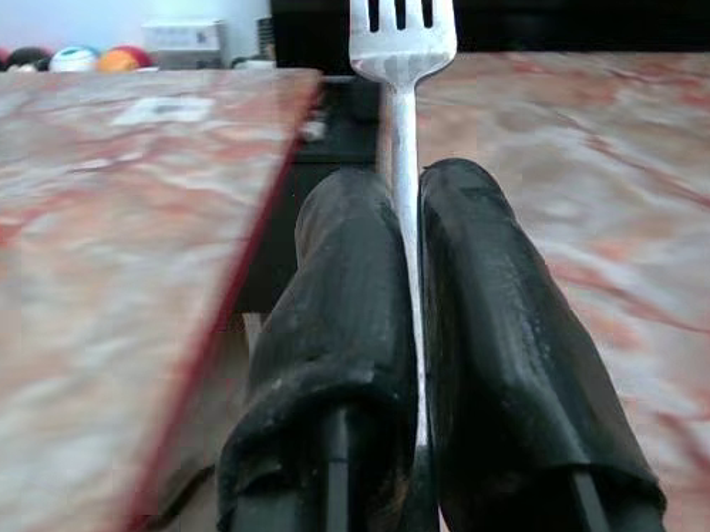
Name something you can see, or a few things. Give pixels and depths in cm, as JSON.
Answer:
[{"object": "fork", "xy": [403, 49], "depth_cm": 11.9}]

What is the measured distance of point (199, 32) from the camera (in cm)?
125.3

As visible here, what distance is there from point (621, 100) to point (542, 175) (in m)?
0.26

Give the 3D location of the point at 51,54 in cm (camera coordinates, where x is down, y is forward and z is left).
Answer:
(-48.4, 134.1, 69.3)

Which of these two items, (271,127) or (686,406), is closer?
(686,406)

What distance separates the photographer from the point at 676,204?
41.4cm

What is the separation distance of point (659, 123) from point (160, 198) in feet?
1.60

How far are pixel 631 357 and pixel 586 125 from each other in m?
0.36

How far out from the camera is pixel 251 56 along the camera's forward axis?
1331 millimetres

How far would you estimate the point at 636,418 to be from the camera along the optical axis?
24.2 centimetres

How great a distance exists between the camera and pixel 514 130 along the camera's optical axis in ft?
1.82

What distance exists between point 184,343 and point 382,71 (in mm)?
231

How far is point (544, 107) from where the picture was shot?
61.9cm

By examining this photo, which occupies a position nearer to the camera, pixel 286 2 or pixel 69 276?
pixel 69 276

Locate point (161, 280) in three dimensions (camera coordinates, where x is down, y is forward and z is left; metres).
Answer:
(0.009, 0.365, 0.121)

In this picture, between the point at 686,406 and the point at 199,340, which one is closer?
the point at 686,406

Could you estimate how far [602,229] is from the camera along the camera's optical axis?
38.3cm

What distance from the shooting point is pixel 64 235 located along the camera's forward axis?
16.64 inches
